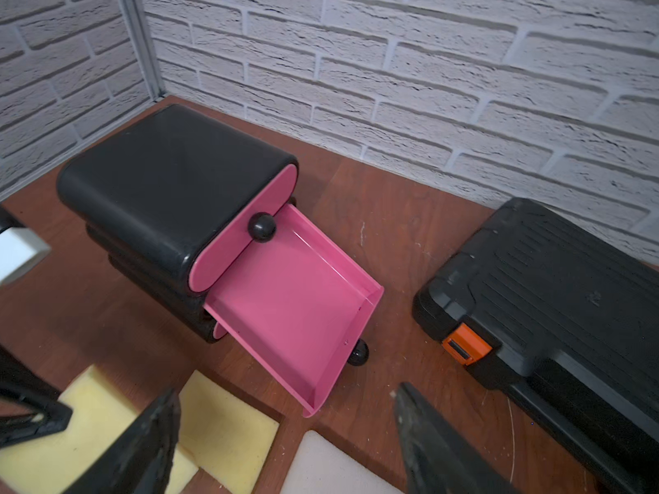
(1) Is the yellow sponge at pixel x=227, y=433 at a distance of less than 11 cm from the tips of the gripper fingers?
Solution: no
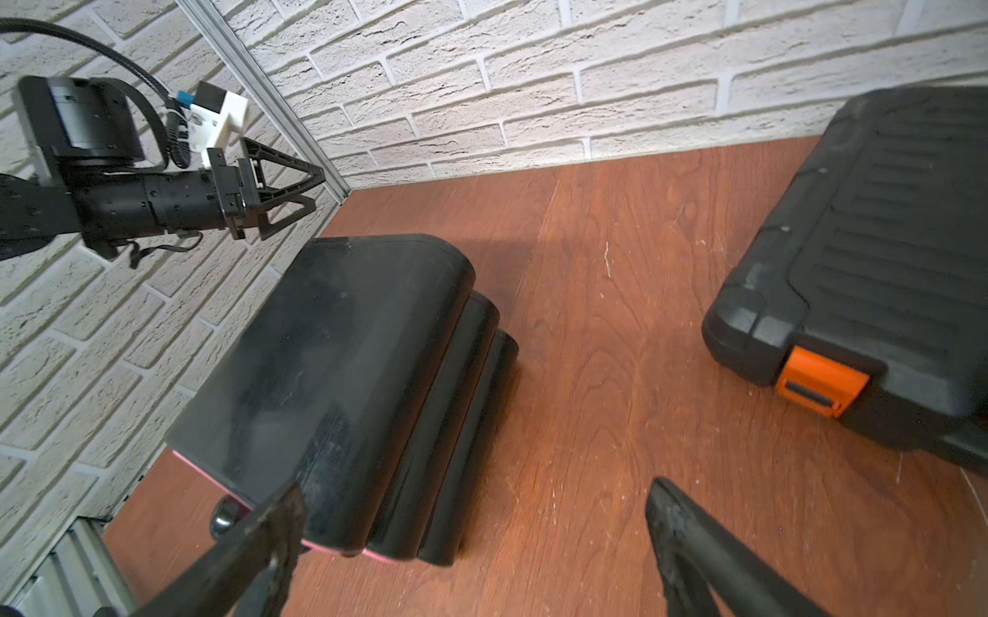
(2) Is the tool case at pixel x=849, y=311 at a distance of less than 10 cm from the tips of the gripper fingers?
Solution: no
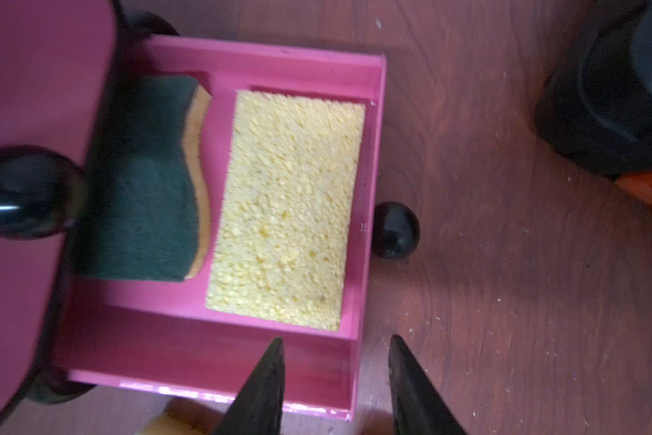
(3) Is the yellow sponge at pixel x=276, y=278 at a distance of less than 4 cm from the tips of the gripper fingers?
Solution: no
